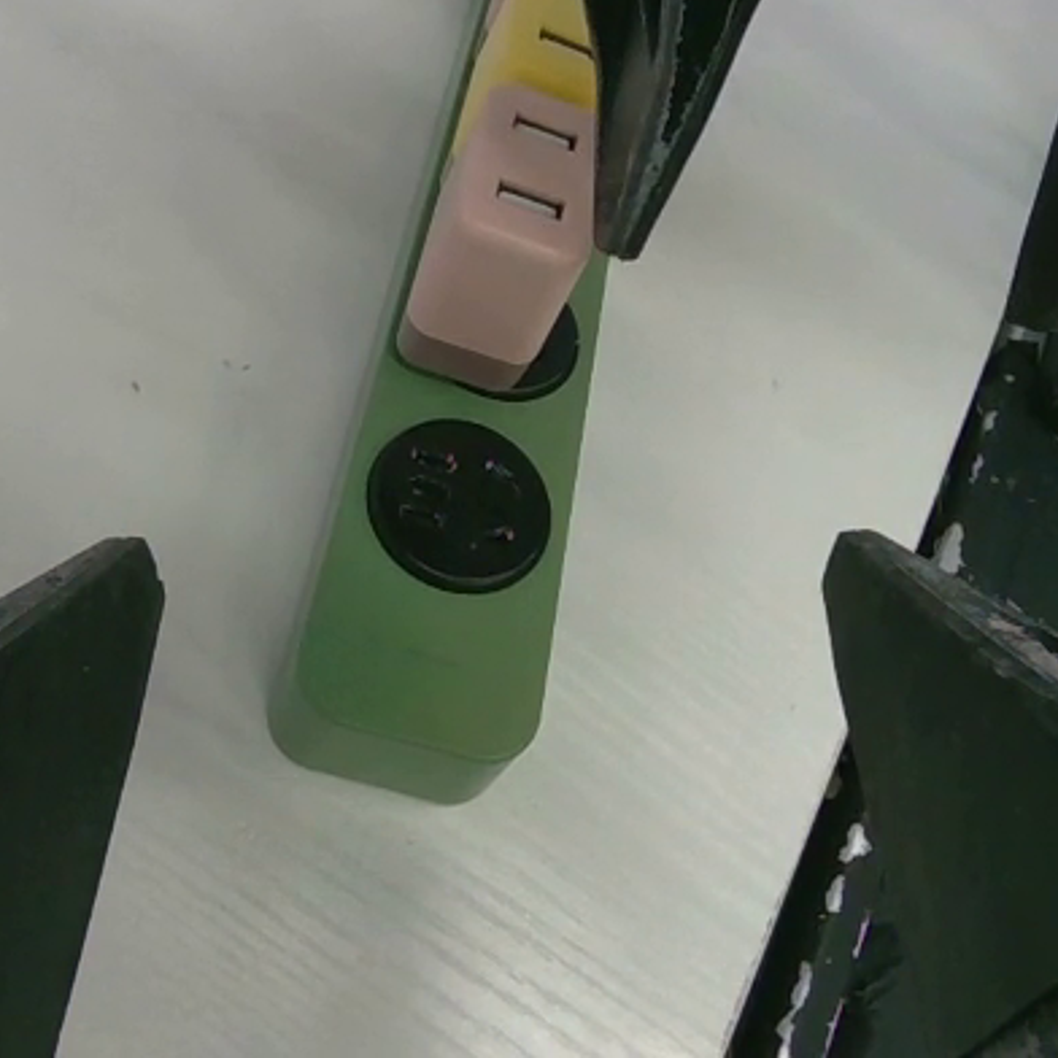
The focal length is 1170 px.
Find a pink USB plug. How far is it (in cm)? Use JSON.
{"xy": [508, 236], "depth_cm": 20.2}
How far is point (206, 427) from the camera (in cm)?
25.0
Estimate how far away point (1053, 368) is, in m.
0.338
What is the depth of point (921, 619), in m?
0.116
